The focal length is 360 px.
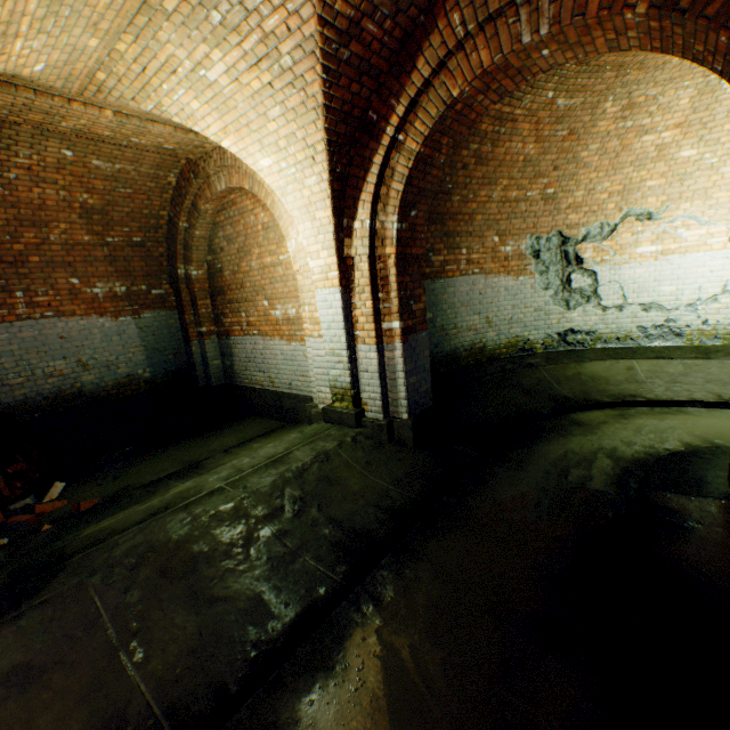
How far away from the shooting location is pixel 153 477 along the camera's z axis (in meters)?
5.18

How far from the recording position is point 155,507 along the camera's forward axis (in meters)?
3.47

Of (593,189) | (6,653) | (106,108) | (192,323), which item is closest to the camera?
(6,653)

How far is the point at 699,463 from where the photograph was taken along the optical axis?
3.88 m

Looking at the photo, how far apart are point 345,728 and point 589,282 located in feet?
24.9

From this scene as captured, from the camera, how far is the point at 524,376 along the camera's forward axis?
698cm

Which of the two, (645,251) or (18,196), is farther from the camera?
(645,251)

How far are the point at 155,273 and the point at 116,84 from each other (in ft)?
13.1

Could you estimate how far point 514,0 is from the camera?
9.84 feet

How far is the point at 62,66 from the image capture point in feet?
12.0

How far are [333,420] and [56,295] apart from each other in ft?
17.8

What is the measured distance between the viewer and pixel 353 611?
268cm

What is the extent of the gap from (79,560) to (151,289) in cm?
601

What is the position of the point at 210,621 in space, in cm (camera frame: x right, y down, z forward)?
(-107, 176, 252)

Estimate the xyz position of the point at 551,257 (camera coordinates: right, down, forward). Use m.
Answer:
(3.56, -2.06, 6.98)

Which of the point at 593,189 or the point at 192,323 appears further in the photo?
the point at 192,323

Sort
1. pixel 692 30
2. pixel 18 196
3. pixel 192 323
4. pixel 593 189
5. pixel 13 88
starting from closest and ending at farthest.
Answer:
pixel 692 30, pixel 13 88, pixel 18 196, pixel 593 189, pixel 192 323

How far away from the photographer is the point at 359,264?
454cm

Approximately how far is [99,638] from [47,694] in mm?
312

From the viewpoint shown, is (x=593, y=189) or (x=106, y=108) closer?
(x=106, y=108)

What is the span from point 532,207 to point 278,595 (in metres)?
7.04

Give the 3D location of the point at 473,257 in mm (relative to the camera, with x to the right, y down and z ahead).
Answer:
(1968, -1947, 6594)

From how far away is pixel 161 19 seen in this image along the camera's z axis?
321cm
